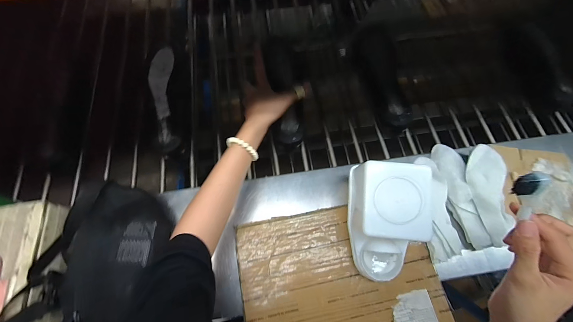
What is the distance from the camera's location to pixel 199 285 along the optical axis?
0.899 feet

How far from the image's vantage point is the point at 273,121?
16.07 inches

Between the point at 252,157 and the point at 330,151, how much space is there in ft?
0.76

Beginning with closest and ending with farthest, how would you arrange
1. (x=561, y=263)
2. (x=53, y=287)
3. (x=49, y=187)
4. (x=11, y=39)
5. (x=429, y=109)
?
(x=561, y=263) → (x=53, y=287) → (x=49, y=187) → (x=11, y=39) → (x=429, y=109)

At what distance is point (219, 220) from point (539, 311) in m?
0.37

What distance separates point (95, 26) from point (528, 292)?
108.7 cm

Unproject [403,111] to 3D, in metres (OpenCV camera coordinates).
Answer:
(0.260, -0.110, 0.538)

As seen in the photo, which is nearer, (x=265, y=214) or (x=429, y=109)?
(x=265, y=214)

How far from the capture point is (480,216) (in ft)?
1.40

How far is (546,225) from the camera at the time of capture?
0.25m

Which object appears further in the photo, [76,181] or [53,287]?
[76,181]

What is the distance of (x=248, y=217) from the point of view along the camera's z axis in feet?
1.52

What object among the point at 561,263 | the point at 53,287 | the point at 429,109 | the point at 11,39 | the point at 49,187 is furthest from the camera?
the point at 429,109

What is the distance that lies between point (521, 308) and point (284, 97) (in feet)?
1.29

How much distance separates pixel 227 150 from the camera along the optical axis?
0.37m

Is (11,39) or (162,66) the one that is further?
(11,39)

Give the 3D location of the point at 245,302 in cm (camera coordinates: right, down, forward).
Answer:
(-6.9, 23.9, 40.9)

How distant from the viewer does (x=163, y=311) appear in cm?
23.8

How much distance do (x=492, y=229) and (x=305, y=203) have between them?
1.068 ft

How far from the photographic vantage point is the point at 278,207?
0.47 m

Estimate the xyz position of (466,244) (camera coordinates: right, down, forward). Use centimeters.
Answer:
(33.1, 15.4, 44.6)

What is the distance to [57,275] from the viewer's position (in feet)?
1.17

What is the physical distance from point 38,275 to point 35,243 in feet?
0.16
